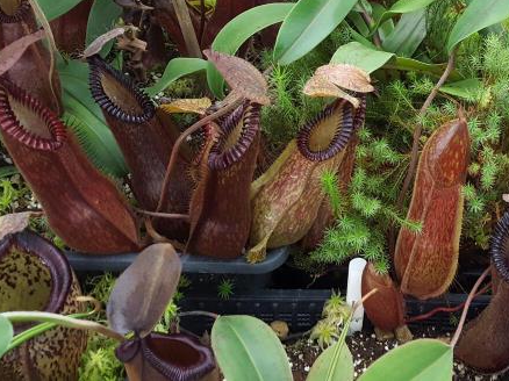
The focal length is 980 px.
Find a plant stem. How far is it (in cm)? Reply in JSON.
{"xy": [420, 128], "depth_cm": 85.2}
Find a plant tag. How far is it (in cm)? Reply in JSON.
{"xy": [355, 292], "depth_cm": 87.1}
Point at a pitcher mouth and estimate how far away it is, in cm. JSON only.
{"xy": [24, 116], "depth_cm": 77.2}
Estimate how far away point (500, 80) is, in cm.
91.4
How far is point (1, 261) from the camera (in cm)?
75.4
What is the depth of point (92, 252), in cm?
84.5
